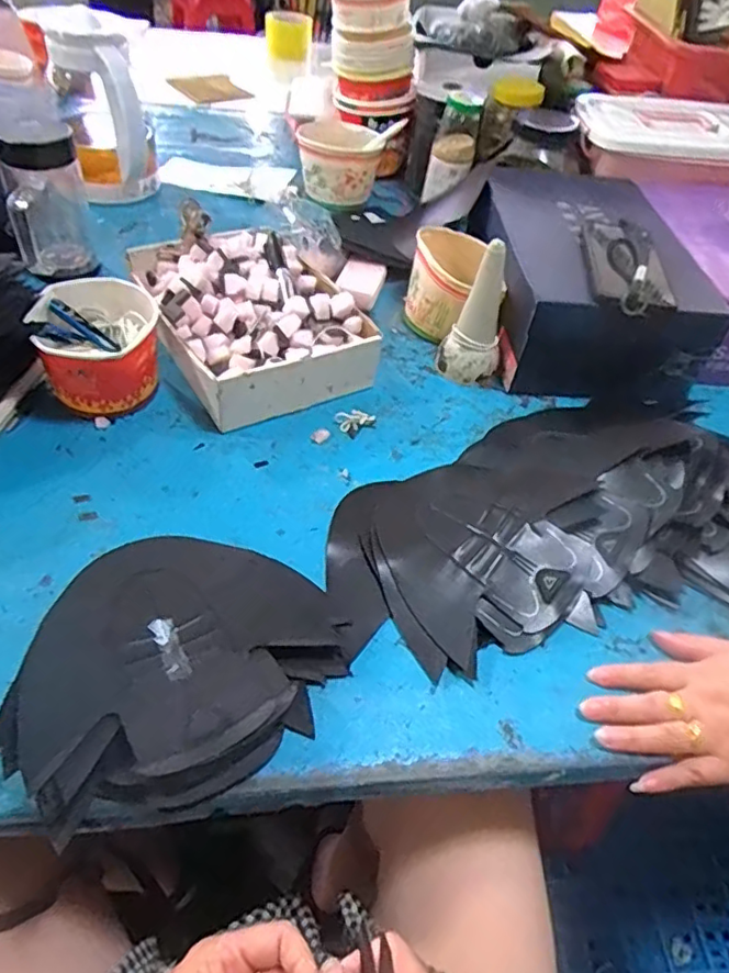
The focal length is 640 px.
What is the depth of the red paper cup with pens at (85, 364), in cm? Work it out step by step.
Endpoints: (93, 277), (93, 418)
Actual size ~ 13.1 cm
Size in pixels = 418 - 277 = 141 px
Distance from the camera = focal length * actual size / size in pixels = 640 * 13.1 / 141 = 59.5 cm
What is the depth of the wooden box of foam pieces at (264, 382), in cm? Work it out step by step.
Endpoints: (127, 264), (380, 352)
Actual size ~ 28.4 cm
Size in pixels = sqrt((380 - 127)**2 + (352 - 264)**2) = 268 px
Distance from the camera = focal length * actual size / size in pixels = 640 * 28.4 / 268 = 67.8 cm
